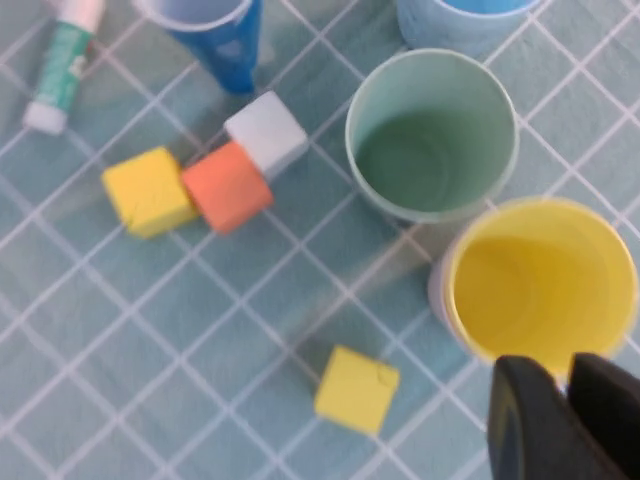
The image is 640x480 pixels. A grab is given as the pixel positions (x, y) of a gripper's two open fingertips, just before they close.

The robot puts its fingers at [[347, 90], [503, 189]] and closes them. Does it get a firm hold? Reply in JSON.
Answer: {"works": true}

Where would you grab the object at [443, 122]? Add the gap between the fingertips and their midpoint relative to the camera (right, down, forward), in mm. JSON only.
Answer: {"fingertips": [[347, 89], [497, 198]], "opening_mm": 90, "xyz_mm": [49, -50, 295]}

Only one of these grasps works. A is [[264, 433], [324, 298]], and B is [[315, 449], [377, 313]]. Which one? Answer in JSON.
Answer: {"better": "B", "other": "slips"}

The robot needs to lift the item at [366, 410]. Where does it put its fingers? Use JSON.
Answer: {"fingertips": [[304, 362], [401, 403]]}

